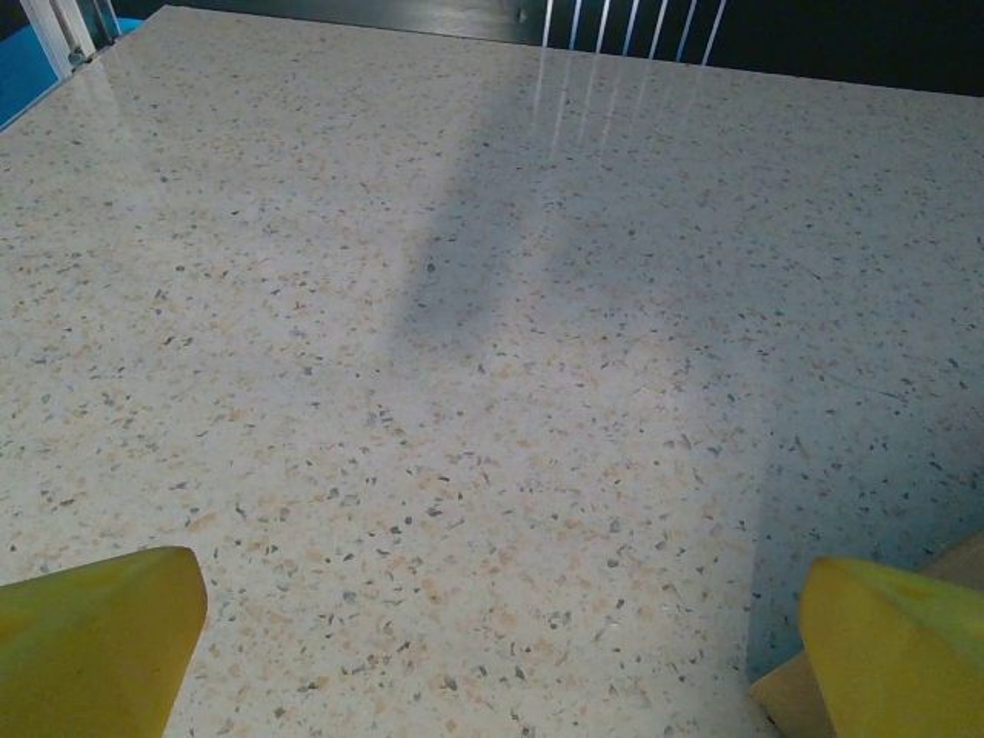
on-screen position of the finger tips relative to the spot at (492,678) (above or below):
above
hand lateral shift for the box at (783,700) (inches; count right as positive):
2.6
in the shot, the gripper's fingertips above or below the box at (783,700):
above
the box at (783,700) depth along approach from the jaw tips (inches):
0.9
